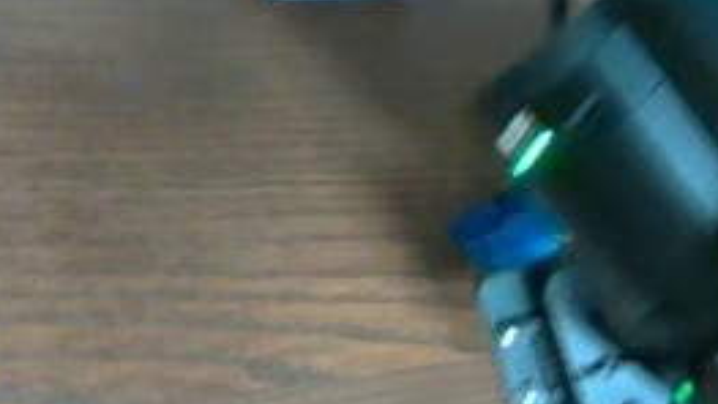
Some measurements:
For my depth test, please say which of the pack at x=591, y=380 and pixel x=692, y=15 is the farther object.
The pack at x=591, y=380
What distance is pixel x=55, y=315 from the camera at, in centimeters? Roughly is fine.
About 36 centimeters
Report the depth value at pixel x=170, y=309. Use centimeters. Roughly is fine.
About 37 centimeters
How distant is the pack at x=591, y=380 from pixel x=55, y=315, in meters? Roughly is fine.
About 0.21 meters
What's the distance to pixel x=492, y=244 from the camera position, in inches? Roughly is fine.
About 16 inches
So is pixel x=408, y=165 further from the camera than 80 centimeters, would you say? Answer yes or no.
No
